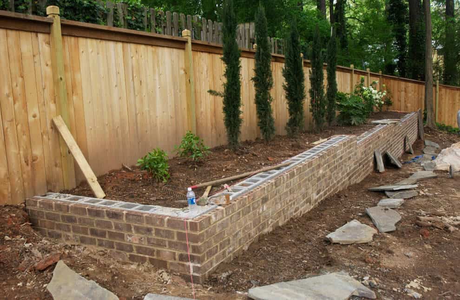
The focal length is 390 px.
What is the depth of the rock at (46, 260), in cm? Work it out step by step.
Opposite edges: (34, 269), (61, 254)
Physical size ≈ 25.5 cm
Apparent size = √((61 − 34)² + (269 − 254)²) = 31 px
Depth = focal length × physical size ÷ apparent size = 390 × 25.5 ÷ 31 = 320.8 cm
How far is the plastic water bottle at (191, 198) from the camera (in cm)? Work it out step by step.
Opposite edges: (189, 186), (193, 209)
Physical size ≈ 20.5 cm
Apparent size = √((193 − 189)² + (209 − 186)²) = 23 px
Depth = focal length × physical size ÷ apparent size = 390 × 20.5 ÷ 23 = 347.6 cm
